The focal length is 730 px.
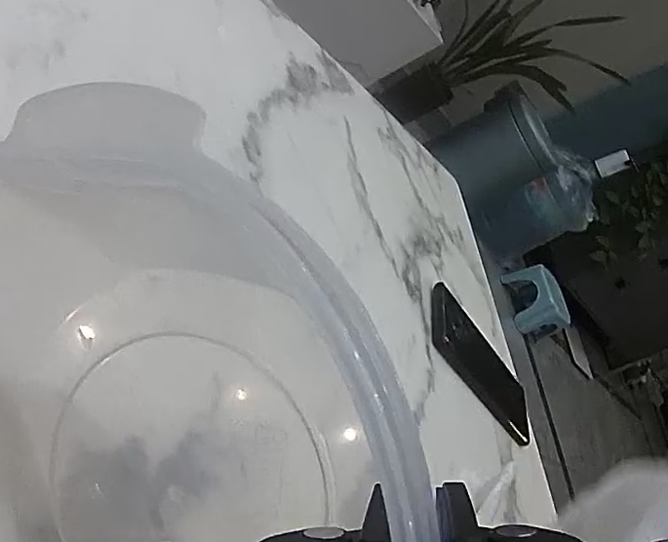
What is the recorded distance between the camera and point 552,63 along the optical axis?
208.8 cm

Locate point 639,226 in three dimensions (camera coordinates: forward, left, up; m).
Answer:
(2.613, -1.157, 0.183)

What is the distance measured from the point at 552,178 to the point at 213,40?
1949mm

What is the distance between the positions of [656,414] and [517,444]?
4148 millimetres

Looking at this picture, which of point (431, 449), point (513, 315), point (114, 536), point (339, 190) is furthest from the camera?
point (513, 315)

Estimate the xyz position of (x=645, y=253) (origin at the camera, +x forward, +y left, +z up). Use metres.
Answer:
(2.769, -1.252, 0.083)

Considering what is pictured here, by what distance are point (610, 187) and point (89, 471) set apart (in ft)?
8.743

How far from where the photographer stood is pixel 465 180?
80.21 inches

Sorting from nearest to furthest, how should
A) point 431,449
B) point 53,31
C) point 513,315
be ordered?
1. point 53,31
2. point 431,449
3. point 513,315

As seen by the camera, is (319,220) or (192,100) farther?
(319,220)

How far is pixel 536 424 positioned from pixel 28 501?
2096 mm

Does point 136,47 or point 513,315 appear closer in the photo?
point 136,47

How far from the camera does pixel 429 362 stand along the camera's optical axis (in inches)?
21.84

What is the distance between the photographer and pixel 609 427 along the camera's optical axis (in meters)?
3.026

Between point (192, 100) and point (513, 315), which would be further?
point (513, 315)

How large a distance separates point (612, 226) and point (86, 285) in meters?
2.725

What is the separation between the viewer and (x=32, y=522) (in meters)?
0.191

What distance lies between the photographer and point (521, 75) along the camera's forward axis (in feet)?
6.606

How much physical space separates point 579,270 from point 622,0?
117.1 centimetres

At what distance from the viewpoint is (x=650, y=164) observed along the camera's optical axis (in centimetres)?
253.8

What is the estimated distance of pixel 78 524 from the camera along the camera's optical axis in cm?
19.4

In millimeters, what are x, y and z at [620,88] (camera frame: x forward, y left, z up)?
(2262, -943, 629)

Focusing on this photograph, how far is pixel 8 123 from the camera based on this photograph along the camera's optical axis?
28.7 cm
